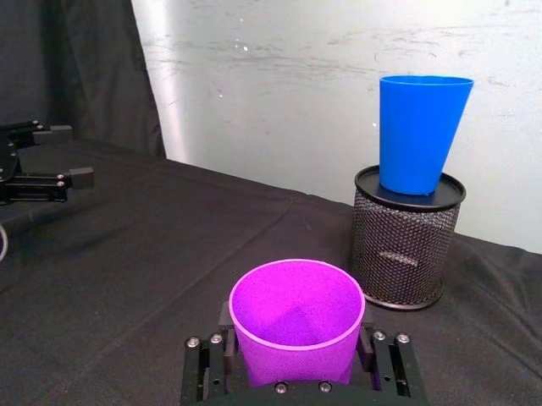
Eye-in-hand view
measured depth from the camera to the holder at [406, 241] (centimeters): 24.8
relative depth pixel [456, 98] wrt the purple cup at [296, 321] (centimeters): 5.5
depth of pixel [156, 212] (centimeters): 43.5
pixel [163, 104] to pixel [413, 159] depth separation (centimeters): 72.7
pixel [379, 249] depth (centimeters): 26.4
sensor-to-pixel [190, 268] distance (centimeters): 33.2
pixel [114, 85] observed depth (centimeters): 82.1
